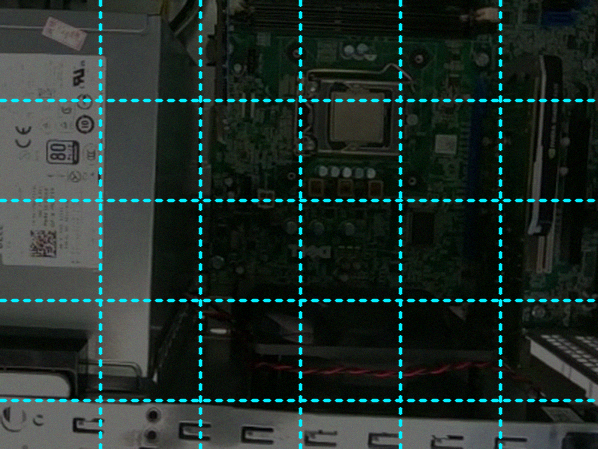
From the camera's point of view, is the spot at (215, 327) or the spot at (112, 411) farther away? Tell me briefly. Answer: The spot at (215, 327) is further.
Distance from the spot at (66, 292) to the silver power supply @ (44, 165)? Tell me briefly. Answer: Roughly 1.9 inches.
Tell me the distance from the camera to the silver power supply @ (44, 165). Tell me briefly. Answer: The camera is 7.7 inches from the silver power supply @ (44, 165).
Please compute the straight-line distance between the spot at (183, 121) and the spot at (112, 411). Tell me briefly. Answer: It's about 5.4 inches.
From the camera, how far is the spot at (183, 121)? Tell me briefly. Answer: The spot at (183, 121) sits about 10.6 inches away.
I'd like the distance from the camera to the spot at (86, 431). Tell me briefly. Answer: I'd say 7.7 inches.
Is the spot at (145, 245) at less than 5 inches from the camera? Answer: no
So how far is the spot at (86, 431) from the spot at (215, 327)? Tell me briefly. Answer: Around 4.8 inches.
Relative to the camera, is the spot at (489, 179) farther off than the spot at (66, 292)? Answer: yes
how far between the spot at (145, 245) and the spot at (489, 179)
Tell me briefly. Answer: The distance is about 8.2 inches.
